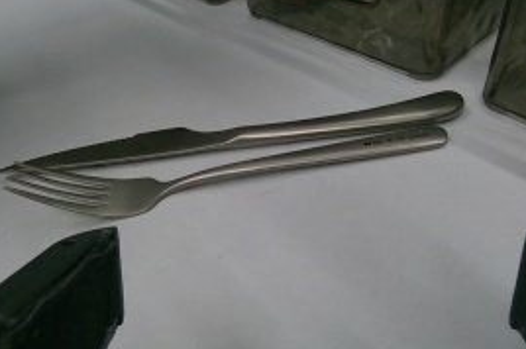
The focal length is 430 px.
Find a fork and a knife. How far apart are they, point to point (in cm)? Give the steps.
Fork: at (77, 193), depth ≈ 20.4 cm
Knife: at (436, 108), depth ≈ 19.8 cm
Offset across the image ≈ 17.4 cm
Depth offset = 20.4 - 19.8 = 0.6 cm
Distance = sqrt(offset across the image^2 + depth offset^2) = sqrt(17.4^2 + 0.6^2) = 17.4 cm
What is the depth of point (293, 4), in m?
0.26
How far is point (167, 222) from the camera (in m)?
0.18
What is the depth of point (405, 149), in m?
0.19
